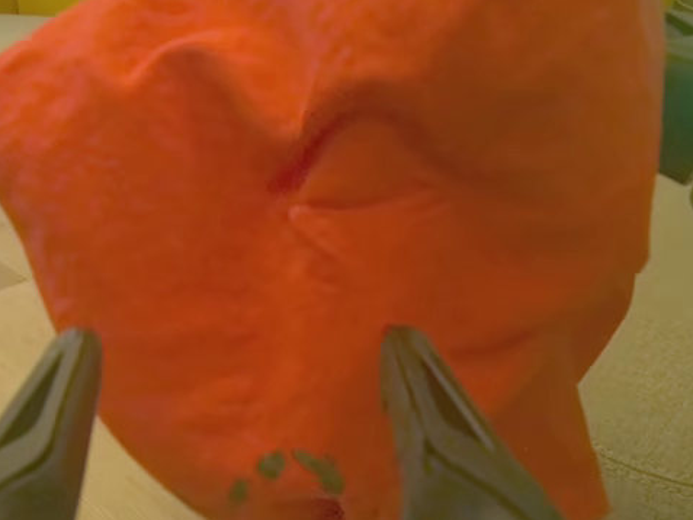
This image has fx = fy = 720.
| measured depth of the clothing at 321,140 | 12.3 cm |
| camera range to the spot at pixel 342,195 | 12.5 cm |
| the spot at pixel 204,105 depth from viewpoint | 12.5 cm |
